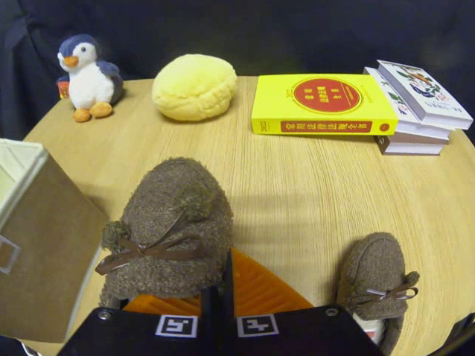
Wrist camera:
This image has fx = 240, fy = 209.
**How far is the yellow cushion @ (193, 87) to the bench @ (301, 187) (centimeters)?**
26.5 centimeters

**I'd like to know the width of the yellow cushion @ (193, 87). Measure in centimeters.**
15.7 centimeters

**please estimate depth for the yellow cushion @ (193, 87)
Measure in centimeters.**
41.9 centimeters

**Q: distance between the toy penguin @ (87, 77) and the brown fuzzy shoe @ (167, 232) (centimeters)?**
51.2 centimeters

